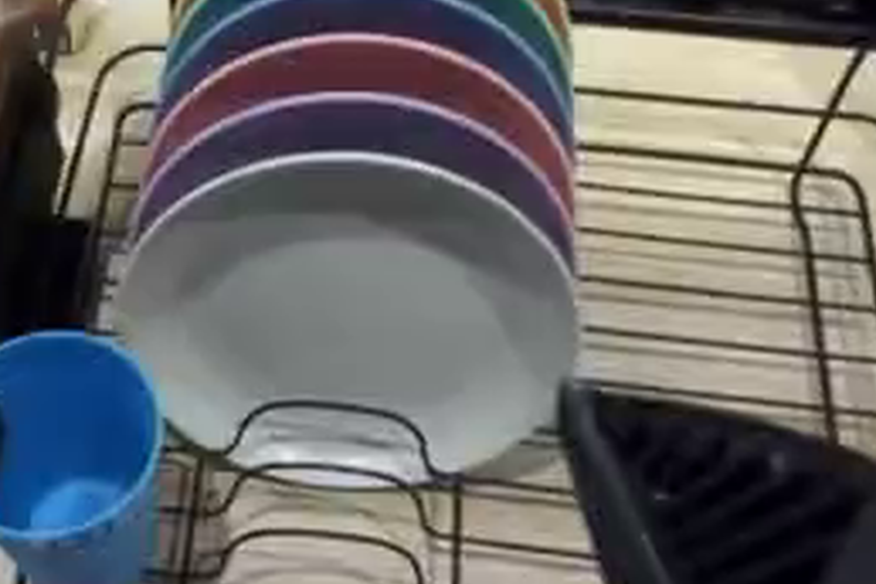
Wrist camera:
Tell me if the white plate at pixel 341,283 would slide into a 200 millimeters opening without touching the sides. Yes or no? Yes.
Next, the distance between the black rack at pixel 728,235 and the white plate at pixel 341,283. Give it in mm. Approx. 243 millimeters.
what depth is the cup at pixel 32,385 at
Give it in mm. Approx. 447 millimeters.
